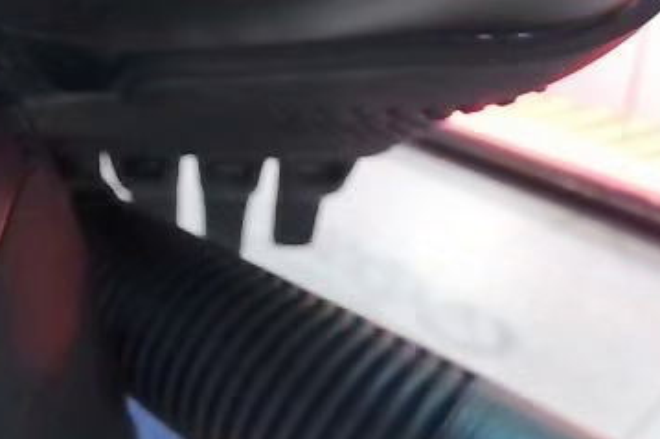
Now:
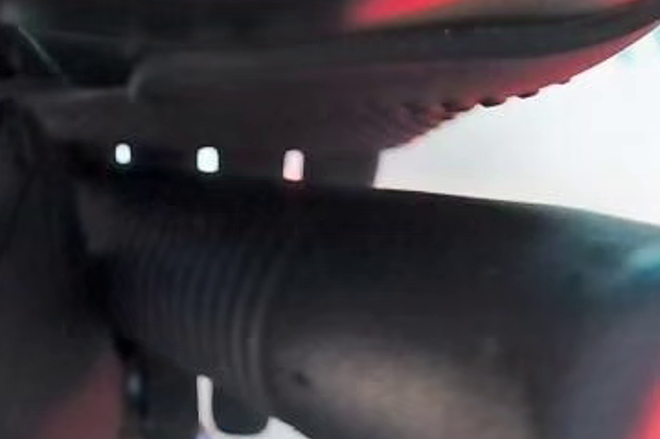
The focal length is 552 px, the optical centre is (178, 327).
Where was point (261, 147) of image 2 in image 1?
on the gripper
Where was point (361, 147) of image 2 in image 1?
on the gripper
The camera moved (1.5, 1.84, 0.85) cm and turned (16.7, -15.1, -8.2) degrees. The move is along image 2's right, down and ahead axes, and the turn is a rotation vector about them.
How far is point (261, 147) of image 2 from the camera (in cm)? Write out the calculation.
Same point in image 1: it moves with the camera, so can't triangulate
Depth ≈ 7.1 cm
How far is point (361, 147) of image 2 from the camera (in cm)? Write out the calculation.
Same point in image 1: it moves with the camera, so can't triangulate
Depth ≈ 7.3 cm
